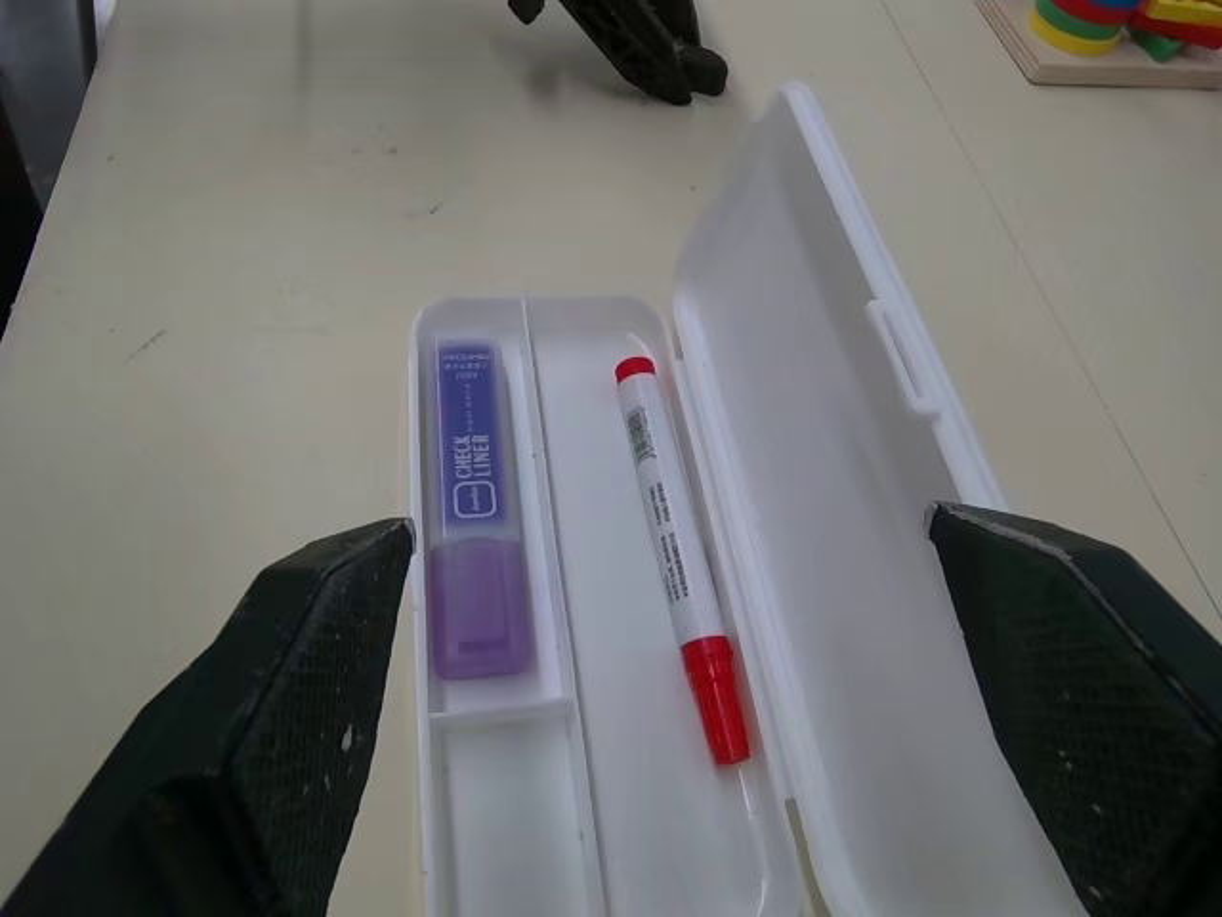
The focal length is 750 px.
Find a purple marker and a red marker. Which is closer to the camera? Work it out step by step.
Purple marker: pixel (478, 558), depth ≈ 20.4 cm
Red marker: pixel (655, 449), depth ≈ 24.8 cm
Depths: 20.4 < 24.8
Answer: purple marker
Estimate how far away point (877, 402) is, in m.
0.16
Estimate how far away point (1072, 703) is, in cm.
7.1
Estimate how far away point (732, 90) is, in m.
0.37
